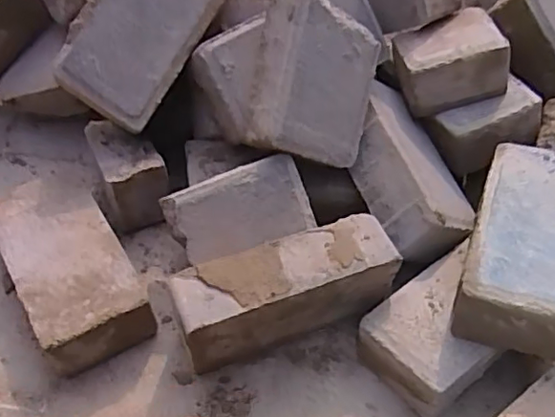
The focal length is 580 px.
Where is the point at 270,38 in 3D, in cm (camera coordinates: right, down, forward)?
(-0.6, -16.3, 60.4)

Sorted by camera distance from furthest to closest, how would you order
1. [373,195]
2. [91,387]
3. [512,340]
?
1. [373,195]
2. [91,387]
3. [512,340]

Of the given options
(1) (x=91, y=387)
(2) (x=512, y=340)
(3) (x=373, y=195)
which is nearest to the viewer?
(2) (x=512, y=340)

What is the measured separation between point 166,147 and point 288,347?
0.289m

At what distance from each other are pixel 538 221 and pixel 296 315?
0.780 feet

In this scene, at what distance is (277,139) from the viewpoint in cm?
57.8

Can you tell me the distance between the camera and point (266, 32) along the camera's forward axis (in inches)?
23.71

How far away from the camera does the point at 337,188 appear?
66.2cm

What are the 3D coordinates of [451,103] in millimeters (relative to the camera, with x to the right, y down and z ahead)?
(189, -110, 654)

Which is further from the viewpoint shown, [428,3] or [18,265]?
[428,3]

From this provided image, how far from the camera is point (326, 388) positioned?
1.831 feet

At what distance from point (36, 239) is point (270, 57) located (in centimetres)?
29.9

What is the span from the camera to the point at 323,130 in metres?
0.594

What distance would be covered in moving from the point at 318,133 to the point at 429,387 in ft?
0.875

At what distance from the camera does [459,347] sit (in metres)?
0.513

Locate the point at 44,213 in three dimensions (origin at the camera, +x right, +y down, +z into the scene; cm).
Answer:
(-24.3, 0.8, 61.3)

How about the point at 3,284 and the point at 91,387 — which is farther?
the point at 3,284

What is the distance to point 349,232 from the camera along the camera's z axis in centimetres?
55.0

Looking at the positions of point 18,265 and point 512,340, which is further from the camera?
point 18,265

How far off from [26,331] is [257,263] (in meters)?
0.264

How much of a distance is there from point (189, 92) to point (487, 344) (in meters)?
0.417

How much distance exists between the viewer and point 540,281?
1.586 feet

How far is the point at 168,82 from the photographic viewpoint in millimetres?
630
